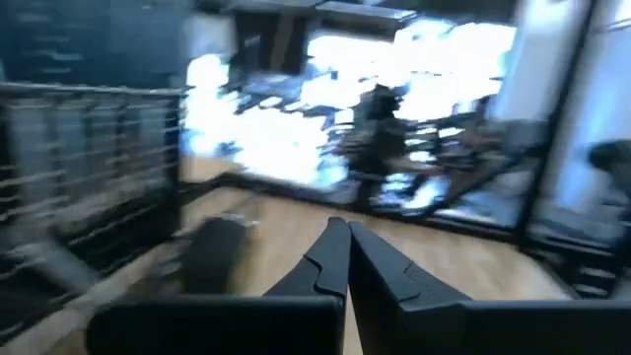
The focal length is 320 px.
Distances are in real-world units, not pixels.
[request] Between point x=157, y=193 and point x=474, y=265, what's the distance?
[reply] 509 mm
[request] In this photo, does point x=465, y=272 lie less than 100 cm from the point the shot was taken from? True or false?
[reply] true
